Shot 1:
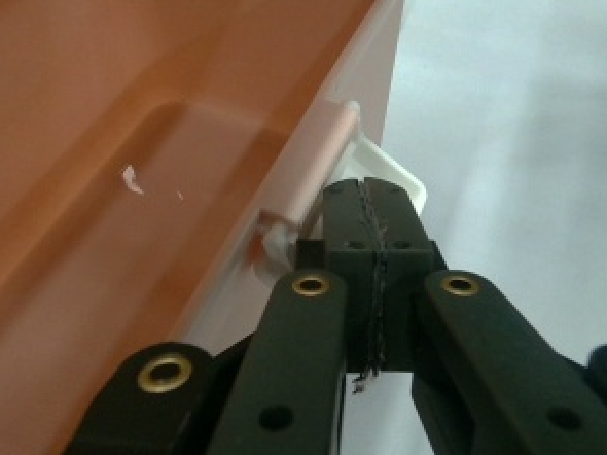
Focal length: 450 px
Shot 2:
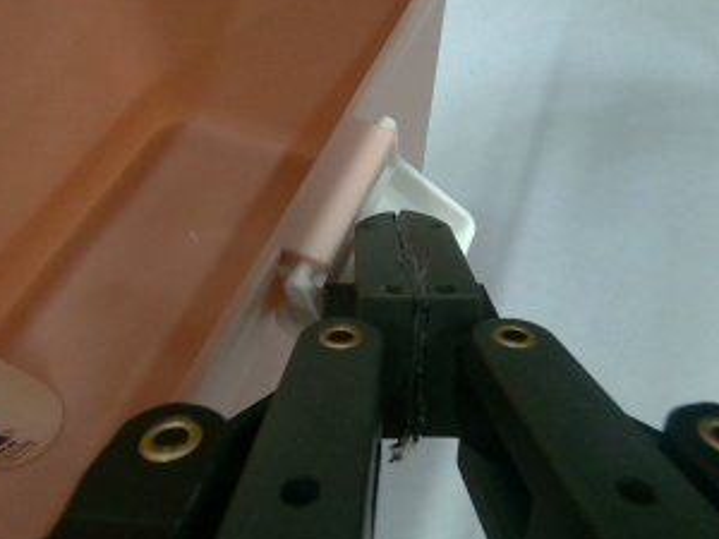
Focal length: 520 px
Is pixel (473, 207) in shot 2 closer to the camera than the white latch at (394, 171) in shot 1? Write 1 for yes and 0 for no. 0
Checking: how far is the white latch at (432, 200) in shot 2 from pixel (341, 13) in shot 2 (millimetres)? 123
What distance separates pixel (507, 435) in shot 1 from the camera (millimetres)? 48
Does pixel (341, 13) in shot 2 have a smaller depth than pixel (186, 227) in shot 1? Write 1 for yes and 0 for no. 1
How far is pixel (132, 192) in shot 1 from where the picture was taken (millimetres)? 250
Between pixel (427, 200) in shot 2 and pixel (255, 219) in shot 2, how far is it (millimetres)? 153
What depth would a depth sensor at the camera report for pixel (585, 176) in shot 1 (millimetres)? 239
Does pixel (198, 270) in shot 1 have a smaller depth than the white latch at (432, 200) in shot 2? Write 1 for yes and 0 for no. 0
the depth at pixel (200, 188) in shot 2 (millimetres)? 256
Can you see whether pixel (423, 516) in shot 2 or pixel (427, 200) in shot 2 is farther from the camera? pixel (423, 516) in shot 2
